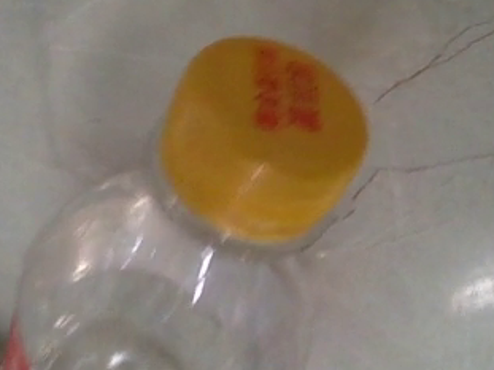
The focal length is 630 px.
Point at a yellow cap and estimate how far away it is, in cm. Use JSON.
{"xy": [264, 138], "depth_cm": 8.3}
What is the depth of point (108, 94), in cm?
15.6
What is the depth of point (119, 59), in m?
0.148
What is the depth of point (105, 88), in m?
0.155
